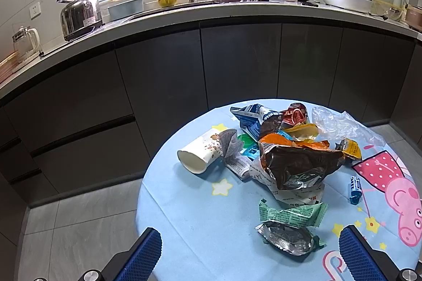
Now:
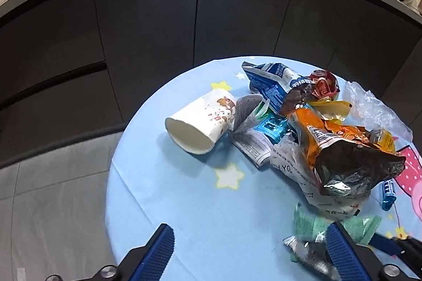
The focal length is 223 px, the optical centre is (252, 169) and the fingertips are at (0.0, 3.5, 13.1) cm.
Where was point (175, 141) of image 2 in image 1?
[185, 167]
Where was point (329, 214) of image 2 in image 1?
[295, 207]
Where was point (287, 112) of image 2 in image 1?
[261, 138]
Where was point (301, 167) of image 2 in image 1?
[266, 173]
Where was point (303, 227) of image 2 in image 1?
[263, 214]
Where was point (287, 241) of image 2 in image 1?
[257, 227]
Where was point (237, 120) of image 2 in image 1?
[224, 148]
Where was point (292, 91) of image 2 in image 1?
[265, 122]
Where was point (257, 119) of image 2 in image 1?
[234, 145]
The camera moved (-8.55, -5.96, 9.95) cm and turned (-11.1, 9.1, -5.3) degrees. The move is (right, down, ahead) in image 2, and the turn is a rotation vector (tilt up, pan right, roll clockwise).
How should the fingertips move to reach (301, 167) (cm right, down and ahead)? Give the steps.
In image 1: (266, 173)
Lens distortion: small
Without the rotation = (266, 173) rotated by (11.1, -9.1, 5.3) degrees = (232, 129)
Disparity in x = 232 - 301 = -69 px
Pixels from centre = 232 - 252 = -20 px
Depth = (focal length * move right - pixels from centre * move ahead) / disparity = (223 * (-8.55) - (-20) * 9.95) / (-69) = (-1906.65 - (-199)) / (-69) = -1707.65 / (-69) = 24.7 cm
Right of the camera: about 5.6 cm
Down from the camera: about -0.3 cm
From the fingertips = (right, down, depth) - fingertips = (5.6, -0.3, 24.7) - (0.0, 3.5, 13.1) = (5.6, -3.8, 11.6) cm
Would the fingertips close on that exact spot? no
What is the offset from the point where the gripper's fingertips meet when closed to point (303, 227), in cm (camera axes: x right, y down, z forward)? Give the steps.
In image 1: (263, 214)
Lens distortion: small
Without the rotation = (263, 214) rotated by (11.1, -9.1, 5.3) degrees = (225, 169)
Disparity in x = 225 - 303 = -78 px
Pixels from centre = 225 - 252 = -27 px
Depth = (focal length * move right - pixels from centre * move ahead) / disparity = (223 * (-8.55) - (-27) * 9.95) / (-78) = (-1906.65 - (-268.65)) / (-78) = -1638 / (-78) = 21.0 cm
Right of the camera: about 5.0 cm
Down from the camera: about 5.6 cm
From the fingertips = (right, down, depth) - fingertips = (5.0, 5.6, 21.0) - (0.0, 3.5, 13.1) = (5.0, 2.1, 7.9) cm
Would the fingertips close on that exact spot? no
